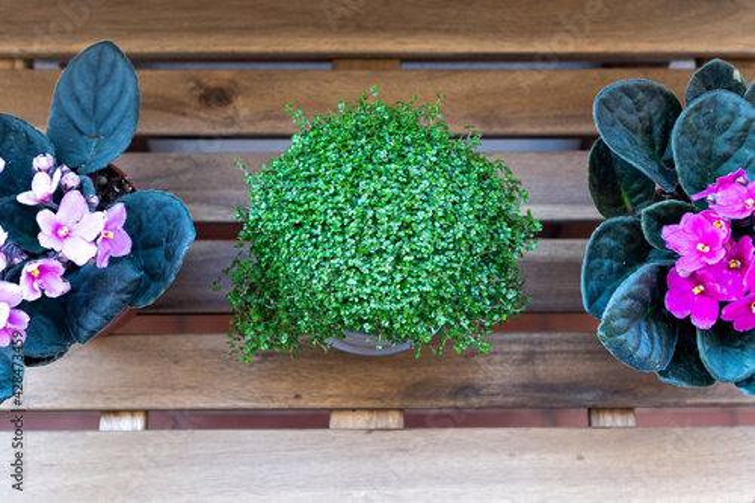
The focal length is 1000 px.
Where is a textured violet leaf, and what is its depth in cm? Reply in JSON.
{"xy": [639, 126], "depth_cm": 66.7}
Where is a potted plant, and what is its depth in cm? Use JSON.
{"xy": [376, 236], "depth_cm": 64.0}
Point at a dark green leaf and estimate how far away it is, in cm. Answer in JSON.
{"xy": [94, 108], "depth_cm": 67.1}
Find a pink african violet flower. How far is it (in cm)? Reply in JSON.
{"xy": [71, 228], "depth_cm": 60.3}
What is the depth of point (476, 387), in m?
0.751
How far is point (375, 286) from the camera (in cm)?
64.0
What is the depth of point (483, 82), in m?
0.797
